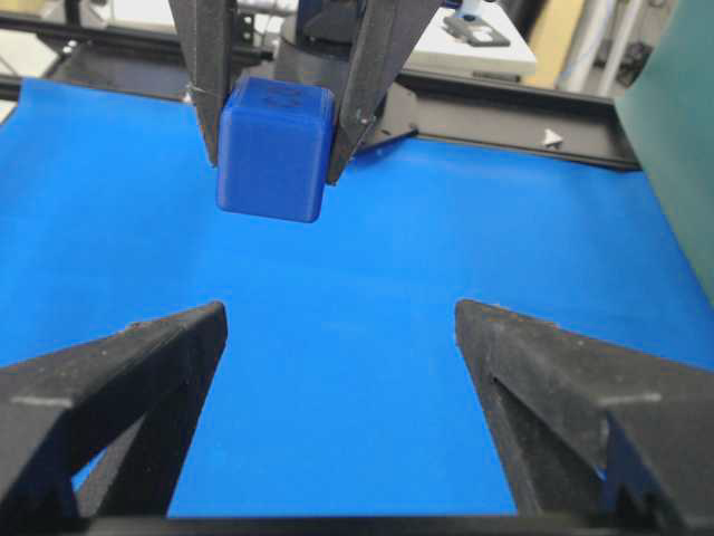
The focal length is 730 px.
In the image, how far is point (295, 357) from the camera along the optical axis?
51.5 centimetres

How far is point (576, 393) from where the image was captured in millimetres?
95

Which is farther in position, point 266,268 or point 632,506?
point 266,268

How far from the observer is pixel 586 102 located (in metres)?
0.890

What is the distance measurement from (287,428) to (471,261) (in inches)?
9.76

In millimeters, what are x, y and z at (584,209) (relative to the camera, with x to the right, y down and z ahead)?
(230, -67, 719)

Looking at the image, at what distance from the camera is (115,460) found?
0.401 ft

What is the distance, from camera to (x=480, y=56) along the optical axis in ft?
3.558

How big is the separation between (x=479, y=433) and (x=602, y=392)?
415 mm

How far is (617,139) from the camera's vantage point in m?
0.857

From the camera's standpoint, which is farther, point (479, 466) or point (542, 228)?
point (542, 228)

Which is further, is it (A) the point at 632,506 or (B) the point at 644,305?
(B) the point at 644,305

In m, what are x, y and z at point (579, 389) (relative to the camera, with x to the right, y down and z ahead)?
(0.030, 0.014, 0.094)

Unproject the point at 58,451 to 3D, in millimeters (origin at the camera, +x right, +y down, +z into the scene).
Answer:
(-34, 20, 84)

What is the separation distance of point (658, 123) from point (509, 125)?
160 mm

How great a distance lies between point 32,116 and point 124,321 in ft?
0.966

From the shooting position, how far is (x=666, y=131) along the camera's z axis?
77.3 centimetres

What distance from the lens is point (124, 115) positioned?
0.724m

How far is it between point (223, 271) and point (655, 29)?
7.907 ft

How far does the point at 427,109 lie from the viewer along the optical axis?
0.827 m

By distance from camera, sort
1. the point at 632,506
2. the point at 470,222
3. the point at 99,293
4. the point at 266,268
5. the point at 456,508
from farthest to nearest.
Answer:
the point at 470,222
the point at 266,268
the point at 99,293
the point at 456,508
the point at 632,506

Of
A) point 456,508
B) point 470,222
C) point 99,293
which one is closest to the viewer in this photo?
point 456,508
